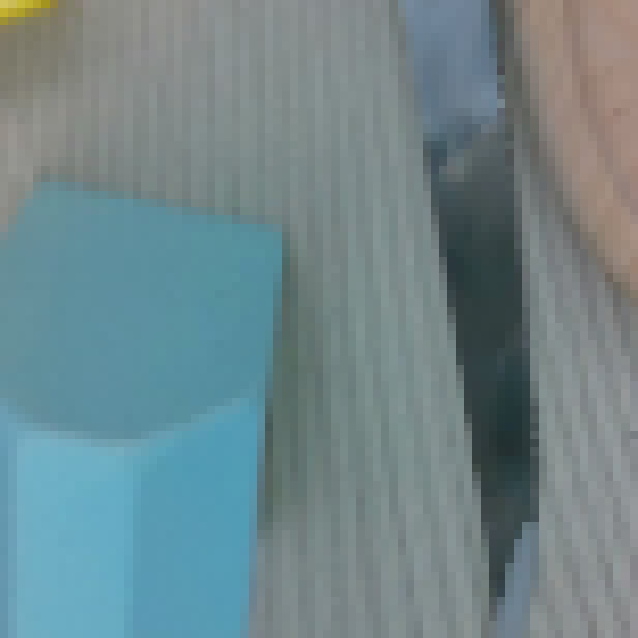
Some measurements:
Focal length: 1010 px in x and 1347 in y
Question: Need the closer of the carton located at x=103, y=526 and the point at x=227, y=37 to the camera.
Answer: carton located at x=103, y=526

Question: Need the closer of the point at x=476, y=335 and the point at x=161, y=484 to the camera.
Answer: point at x=161, y=484

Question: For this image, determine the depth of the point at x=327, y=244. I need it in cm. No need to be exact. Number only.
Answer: 20

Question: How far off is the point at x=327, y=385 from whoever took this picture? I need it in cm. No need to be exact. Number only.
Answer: 21

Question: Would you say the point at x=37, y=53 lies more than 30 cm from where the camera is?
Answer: No.

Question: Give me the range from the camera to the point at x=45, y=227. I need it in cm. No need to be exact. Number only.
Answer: 19

